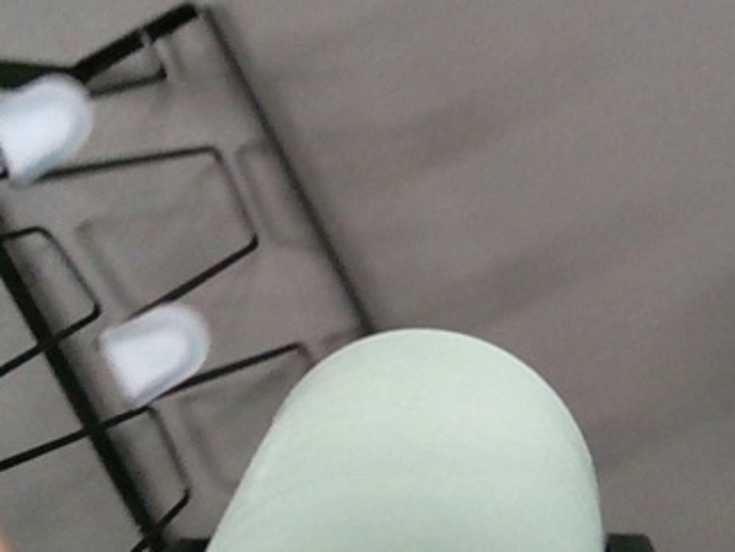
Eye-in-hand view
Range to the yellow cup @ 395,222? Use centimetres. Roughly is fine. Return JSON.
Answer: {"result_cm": null}
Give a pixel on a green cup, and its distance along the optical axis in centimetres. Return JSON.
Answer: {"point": [390, 521], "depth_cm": 11}
